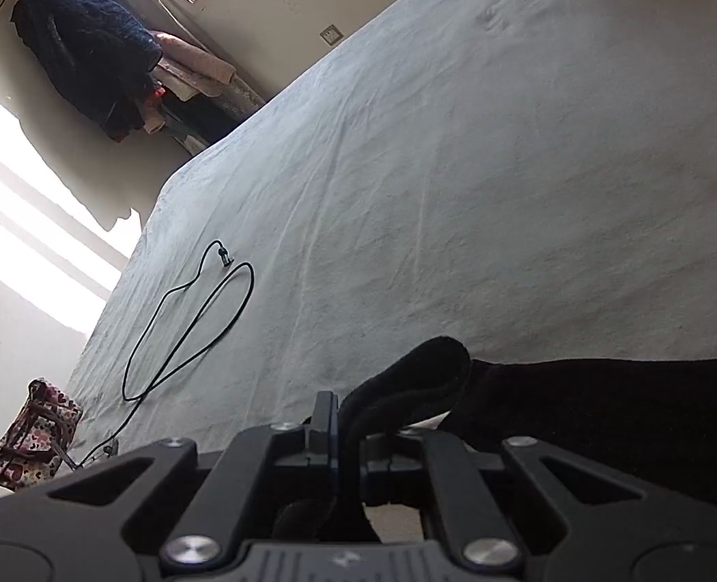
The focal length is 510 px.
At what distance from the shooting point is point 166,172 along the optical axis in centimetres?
242.0

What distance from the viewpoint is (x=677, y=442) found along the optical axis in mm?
193

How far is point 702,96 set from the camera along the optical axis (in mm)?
287

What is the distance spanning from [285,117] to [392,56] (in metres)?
0.372

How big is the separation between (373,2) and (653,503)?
2309 millimetres

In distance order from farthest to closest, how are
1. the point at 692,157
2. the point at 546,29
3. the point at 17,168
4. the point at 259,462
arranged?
the point at 17,168 → the point at 546,29 → the point at 692,157 → the point at 259,462

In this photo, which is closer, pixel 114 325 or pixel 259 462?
pixel 259 462

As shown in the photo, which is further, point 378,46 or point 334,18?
point 334,18

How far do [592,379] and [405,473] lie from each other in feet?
0.641

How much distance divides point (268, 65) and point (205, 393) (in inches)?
82.63

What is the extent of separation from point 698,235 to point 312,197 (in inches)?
20.73

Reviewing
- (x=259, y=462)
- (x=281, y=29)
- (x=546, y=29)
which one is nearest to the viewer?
(x=259, y=462)

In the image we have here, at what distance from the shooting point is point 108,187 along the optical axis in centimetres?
214.0

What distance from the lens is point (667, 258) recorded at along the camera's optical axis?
0.839 feet

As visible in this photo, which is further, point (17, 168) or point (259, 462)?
point (17, 168)

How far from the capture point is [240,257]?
0.763 m

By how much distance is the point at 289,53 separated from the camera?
2.210 metres

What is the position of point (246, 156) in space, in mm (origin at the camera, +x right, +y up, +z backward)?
(-267, 321, -1160)

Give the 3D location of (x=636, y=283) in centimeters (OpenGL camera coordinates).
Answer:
(16.2, 0.4, -26.4)

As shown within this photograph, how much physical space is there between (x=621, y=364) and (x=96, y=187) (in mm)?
2346

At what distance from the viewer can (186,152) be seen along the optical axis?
8.231 feet

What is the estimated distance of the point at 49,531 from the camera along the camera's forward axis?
53mm

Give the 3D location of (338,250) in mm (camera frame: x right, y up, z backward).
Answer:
(-22, 45, -551)
